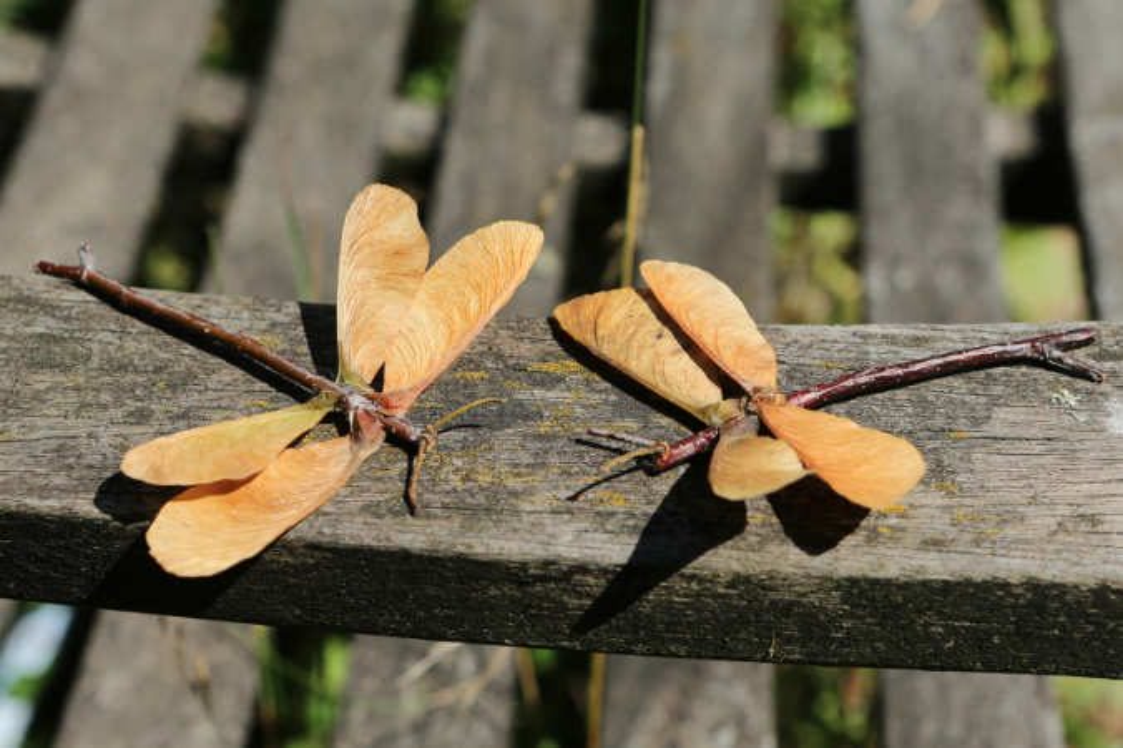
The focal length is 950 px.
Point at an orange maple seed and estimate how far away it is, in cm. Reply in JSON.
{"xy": [251, 507], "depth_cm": 14.9}
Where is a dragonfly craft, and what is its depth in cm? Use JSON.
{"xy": [735, 346], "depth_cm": 16.8}
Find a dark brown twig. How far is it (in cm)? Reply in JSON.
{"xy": [902, 378], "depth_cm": 16.9}
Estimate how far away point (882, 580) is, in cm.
14.6
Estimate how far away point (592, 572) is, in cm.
14.9
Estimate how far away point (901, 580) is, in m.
0.15
